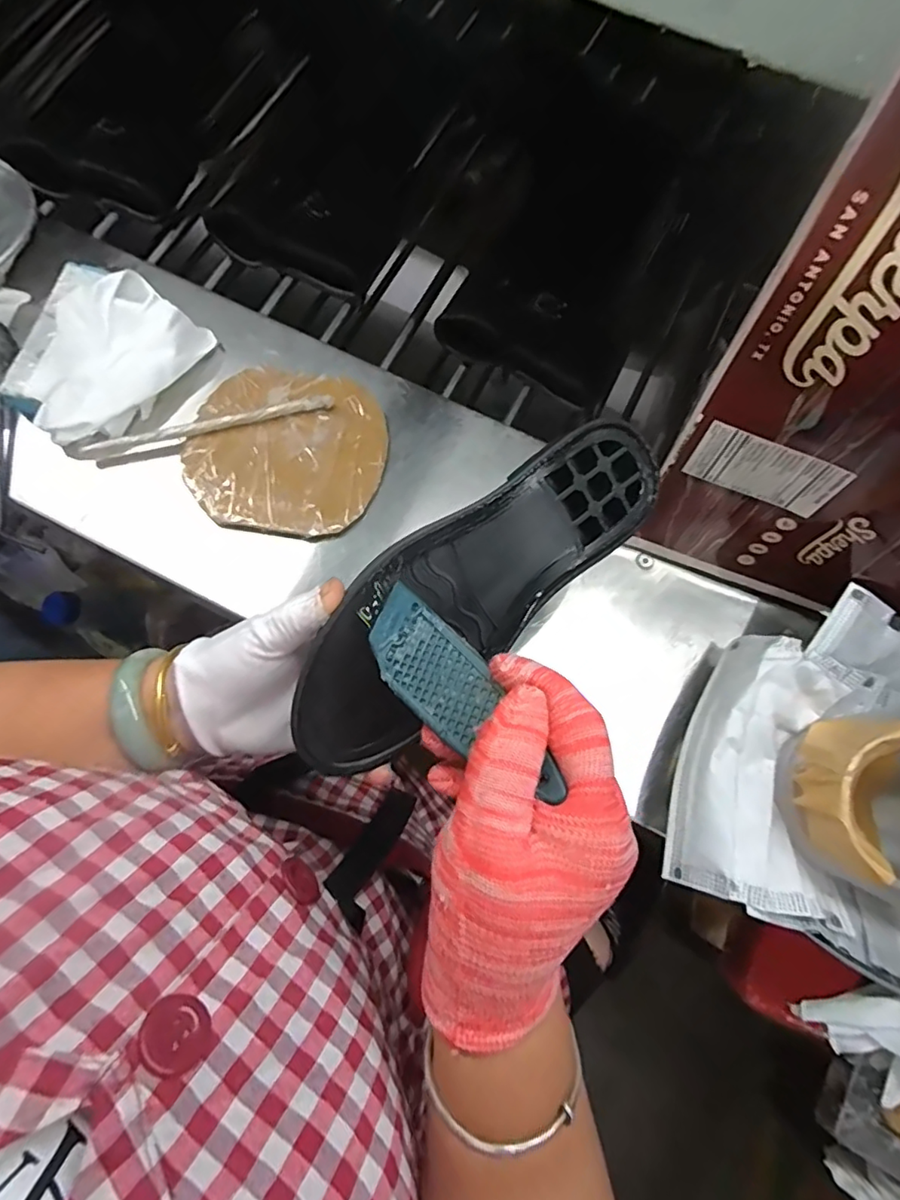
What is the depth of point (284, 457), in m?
0.445
